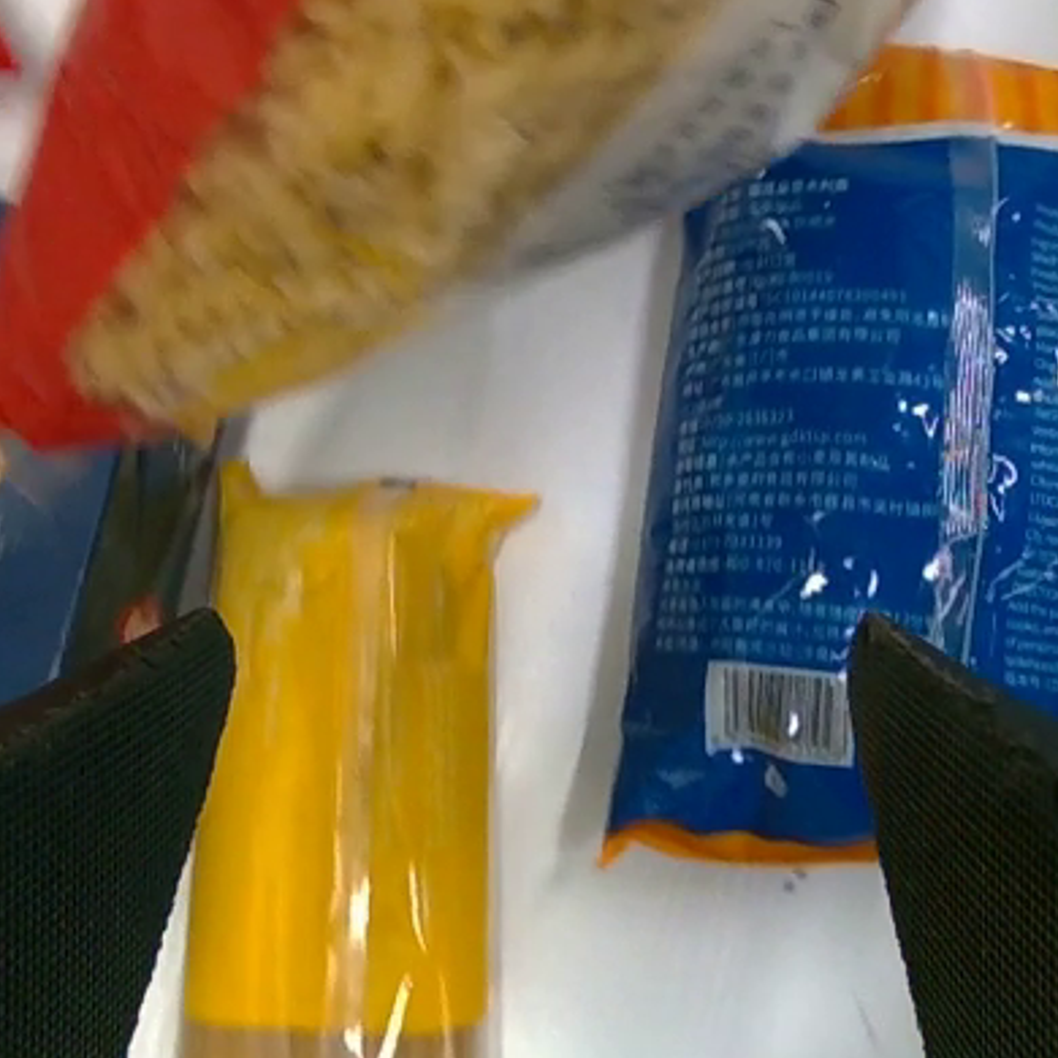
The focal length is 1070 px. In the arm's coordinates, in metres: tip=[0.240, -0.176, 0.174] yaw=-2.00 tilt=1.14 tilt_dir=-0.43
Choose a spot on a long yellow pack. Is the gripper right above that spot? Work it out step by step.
Long yellow pack: pixel (359, 750)
Going straight down, the gripper lands at: (550, 718)
Offset right in the picture ≈ -0.048 m
Offset up in the picture ≈ -0.011 m
Picture right, in the arm's axes = (cos(yaw), sin(yaw)) = (cos(-2.00), sin(-2.00)) = (-0.416, -0.909)
Picture up, in the arm's axes = (-sin(yaw), cos(yaw)) = (0.909, -0.416)
Move = offset right × picture right + offset up × picture up = -0.048 × (-0.416, -0.909) + (-0.011) × (0.909, -0.416) = (0.010, 0.048) m
New position = tip + move = (0.240, -0.176) + (0.010, 0.048) = (0.250, -0.128) m
Length of the move = √(0.010² + 0.048²) = 0.049 m
Lined up (within 0.02 m)? 0.049 ≥ 0.02, so no
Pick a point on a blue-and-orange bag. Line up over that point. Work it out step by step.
Blue-and-orange bag: pixel (967, 451)
Going straight down, the gripper lands at: (550, 718)
Offset right in the picture ≈ 0.107 m
Offset up in the picture ≈ 0.065 m
Picture right, in the arm's axes = (cos(yaw), sin(yaw)) = (cos(-2.00), sin(-2.00)) = (-0.416, -0.909)
Picture up, in the arm's axes = (-sin(yaw), cos(yaw)) = (0.909, -0.416)
Move = offset right × picture right + offset up × picture up = 0.107 × (-0.416, -0.909) + 0.065 × (0.909, -0.416) = (0.015, -0.124) m
New position = tip + move = (0.240, -0.176) + (0.015, -0.124) = (0.255, -0.300) m
Length of the move = √(0.015² + (-0.124)²) = 0.125 m
Lined up to begin with (within 0.02 m)? 0.125 ≥ 0.02, so no
